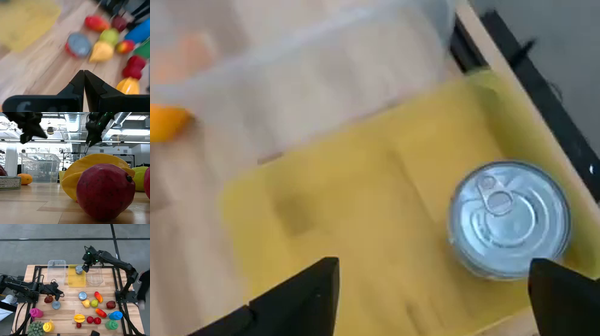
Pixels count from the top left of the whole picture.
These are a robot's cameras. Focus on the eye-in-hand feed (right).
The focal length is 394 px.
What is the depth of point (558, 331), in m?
0.09
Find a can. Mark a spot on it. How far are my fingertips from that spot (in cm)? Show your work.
Where the fingertips would meet: pixel (436, 273), depth ≈ 10.9 cm
Can: pixel (509, 220), depth ≈ 28.5 cm
Forward = object depth − fingertip depth = 28.5 − 10.9 = 17.6 cm
Right of the fingertips ≈ 7.0 cm
Down from the fingertips ≈ -0.8 cm
Distance = √(forward² + right² + down²) = √(17.6² + 7.0² + (-0.8)²) = 19.0 cm
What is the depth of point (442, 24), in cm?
32.4
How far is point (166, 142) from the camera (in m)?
0.40
